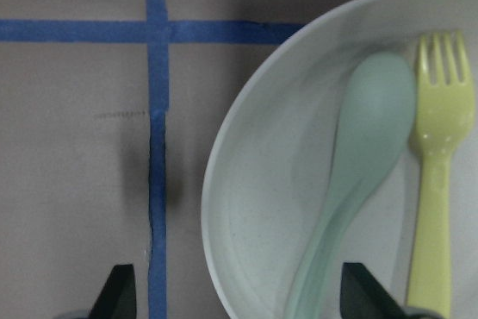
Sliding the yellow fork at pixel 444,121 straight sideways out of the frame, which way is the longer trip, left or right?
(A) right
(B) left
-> B
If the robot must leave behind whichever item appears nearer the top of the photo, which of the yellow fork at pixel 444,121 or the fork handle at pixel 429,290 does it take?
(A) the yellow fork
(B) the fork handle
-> B
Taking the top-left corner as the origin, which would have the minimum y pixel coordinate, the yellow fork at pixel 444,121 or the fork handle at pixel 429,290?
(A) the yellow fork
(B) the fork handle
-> A
